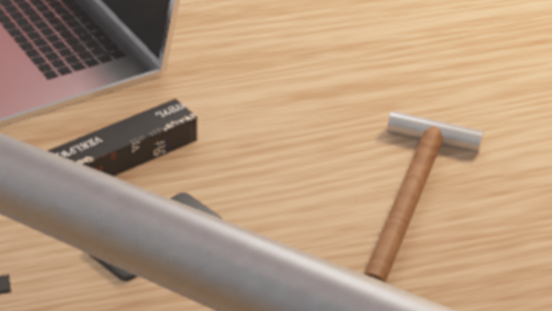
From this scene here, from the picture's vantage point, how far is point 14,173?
84.6 cm

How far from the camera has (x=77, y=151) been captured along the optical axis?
1455 mm

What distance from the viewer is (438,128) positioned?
60.53 inches

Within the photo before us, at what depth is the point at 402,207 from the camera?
1.420 metres

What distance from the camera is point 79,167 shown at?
0.841 m

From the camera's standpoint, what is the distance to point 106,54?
1657 mm

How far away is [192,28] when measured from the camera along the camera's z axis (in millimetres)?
1737

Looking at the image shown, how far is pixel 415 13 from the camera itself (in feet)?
5.863

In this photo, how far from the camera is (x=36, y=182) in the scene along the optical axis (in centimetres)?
83.4
